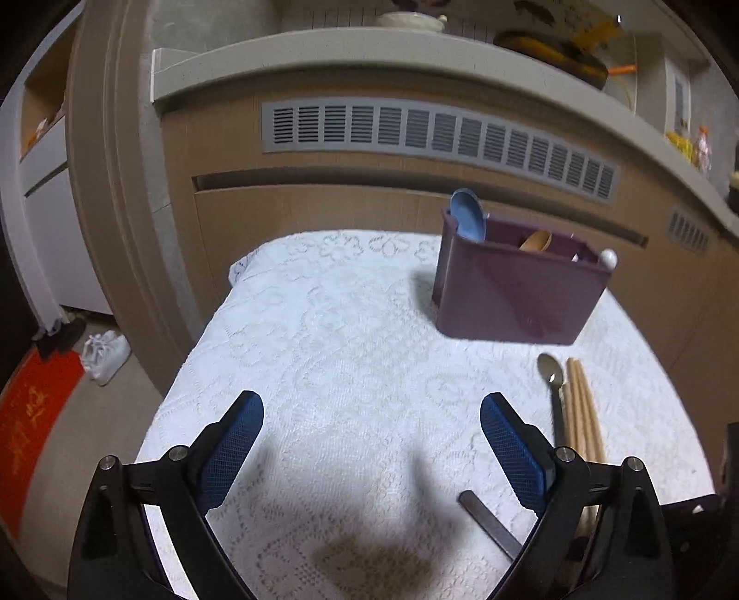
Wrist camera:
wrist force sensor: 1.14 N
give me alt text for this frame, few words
Gripper over lace-covered table with utensils

Could you tell me how far apart the purple utensil holder at (517, 296) and the blue spoon at (466, 214) really are?
9.6 centimetres

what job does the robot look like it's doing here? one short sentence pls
It looks like it's putting utensils away in a holder.

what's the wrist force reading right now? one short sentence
The wrist force sensor reads 1.14 N.

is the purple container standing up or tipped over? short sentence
The purple container is standing upright.

